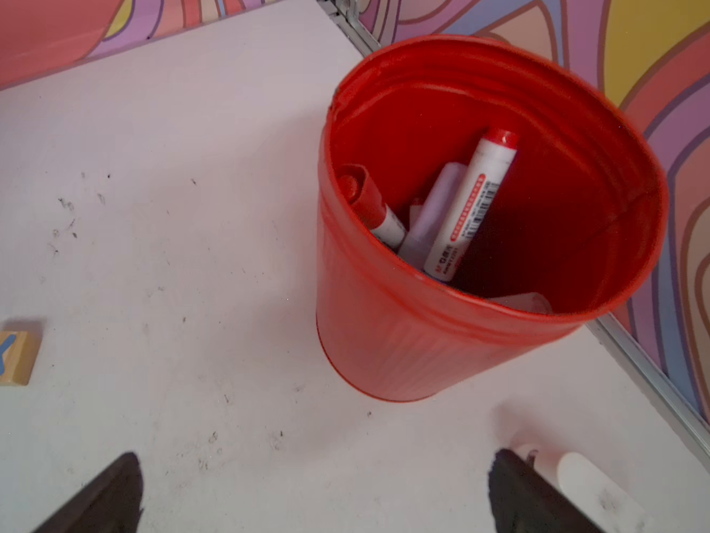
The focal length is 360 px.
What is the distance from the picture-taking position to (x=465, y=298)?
9.4 cm

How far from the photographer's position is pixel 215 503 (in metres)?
0.200

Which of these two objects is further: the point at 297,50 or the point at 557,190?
the point at 297,50

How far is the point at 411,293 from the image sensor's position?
0.103 meters

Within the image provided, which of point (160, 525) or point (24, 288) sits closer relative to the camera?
point (160, 525)

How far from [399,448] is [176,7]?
0.461 metres

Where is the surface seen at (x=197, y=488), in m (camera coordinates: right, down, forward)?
(-0.092, 0.120, 0.202)

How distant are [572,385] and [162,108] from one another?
401mm

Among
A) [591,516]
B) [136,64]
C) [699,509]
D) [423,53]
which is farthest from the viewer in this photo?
[136,64]

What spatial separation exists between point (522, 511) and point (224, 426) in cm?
18.3

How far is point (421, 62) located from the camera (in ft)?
0.505

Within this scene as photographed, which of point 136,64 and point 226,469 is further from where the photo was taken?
point 136,64

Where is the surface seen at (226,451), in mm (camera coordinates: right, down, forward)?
(-78, 105, 212)

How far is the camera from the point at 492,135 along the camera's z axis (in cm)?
16.0

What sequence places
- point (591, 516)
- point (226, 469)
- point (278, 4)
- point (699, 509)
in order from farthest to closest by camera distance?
point (278, 4) → point (699, 509) → point (226, 469) → point (591, 516)

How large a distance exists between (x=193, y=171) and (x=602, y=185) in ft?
0.926

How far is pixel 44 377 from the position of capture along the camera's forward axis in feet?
0.706

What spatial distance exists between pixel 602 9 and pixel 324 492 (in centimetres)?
32.0

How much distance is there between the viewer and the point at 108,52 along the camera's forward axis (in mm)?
362

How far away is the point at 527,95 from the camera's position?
6.26 inches

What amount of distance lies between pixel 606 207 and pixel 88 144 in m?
0.375

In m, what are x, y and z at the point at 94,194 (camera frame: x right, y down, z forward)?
(-0.215, -0.055, 0.278)

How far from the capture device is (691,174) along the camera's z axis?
22.9 cm
